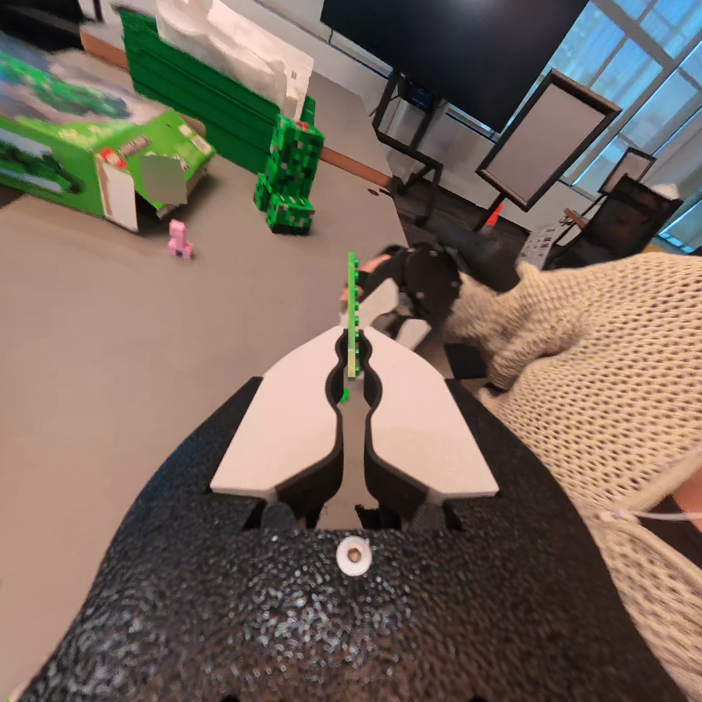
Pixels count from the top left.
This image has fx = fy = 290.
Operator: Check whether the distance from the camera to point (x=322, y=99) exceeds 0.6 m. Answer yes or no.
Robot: Yes
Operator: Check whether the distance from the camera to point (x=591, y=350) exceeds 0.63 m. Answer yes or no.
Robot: No
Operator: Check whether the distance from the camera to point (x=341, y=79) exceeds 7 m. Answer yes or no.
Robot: No
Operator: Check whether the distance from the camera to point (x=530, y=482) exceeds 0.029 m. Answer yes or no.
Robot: Yes
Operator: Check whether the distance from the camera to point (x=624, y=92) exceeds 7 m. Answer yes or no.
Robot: No
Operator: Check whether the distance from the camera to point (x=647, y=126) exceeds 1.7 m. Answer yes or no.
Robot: Yes
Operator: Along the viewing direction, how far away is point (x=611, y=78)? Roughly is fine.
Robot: About 3.5 m
